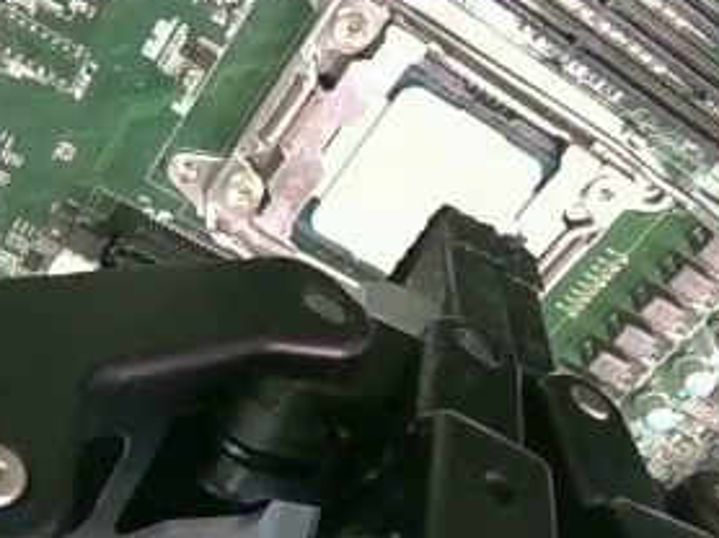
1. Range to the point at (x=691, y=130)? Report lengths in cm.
Roughly 23.5 centimeters from the viewpoint.
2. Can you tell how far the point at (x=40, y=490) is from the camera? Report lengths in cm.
Roughly 7.4 centimeters from the viewpoint.
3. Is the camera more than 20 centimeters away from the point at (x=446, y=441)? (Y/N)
N.
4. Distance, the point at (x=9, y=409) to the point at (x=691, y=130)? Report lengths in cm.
About 19.2 centimeters.
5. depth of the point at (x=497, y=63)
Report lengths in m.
0.225 meters, roughly.
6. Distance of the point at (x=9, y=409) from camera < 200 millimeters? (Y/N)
Y.
